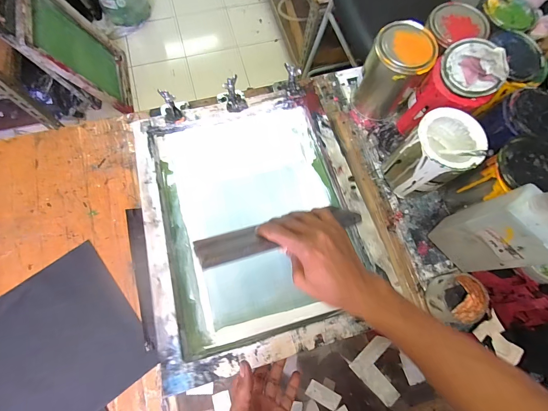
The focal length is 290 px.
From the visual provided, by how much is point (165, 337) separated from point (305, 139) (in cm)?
42.2

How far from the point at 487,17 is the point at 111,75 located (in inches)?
60.40

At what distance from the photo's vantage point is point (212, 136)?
1.916 feet

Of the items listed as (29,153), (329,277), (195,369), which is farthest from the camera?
(29,153)

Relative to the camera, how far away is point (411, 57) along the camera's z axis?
488 mm

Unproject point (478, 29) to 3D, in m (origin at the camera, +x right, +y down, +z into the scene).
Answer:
(0.364, -0.313, 0.513)

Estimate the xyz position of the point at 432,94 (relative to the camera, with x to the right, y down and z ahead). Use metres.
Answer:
(0.275, -0.192, 0.497)

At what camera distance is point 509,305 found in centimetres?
49.5

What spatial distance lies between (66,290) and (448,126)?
0.711m

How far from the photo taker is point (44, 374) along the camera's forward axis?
0.447m

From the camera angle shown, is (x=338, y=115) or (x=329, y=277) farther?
(x=338, y=115)

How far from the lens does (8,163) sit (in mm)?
552

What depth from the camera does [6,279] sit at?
1.616 ft

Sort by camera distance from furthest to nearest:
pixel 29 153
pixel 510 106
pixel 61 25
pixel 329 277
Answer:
pixel 61 25 > pixel 29 153 > pixel 510 106 > pixel 329 277

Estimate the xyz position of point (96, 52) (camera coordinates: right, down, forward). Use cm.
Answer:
(-83.4, -72.0, 136.0)

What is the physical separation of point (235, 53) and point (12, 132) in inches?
43.70

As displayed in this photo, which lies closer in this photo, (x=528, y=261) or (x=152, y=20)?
(x=528, y=261)

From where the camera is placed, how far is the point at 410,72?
48.5 centimetres

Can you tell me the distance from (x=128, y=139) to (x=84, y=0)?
1404 mm

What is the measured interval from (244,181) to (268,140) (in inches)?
3.98

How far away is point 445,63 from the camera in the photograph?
0.486m

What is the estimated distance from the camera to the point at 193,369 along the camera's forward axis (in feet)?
1.260

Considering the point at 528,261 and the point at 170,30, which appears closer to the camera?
the point at 528,261
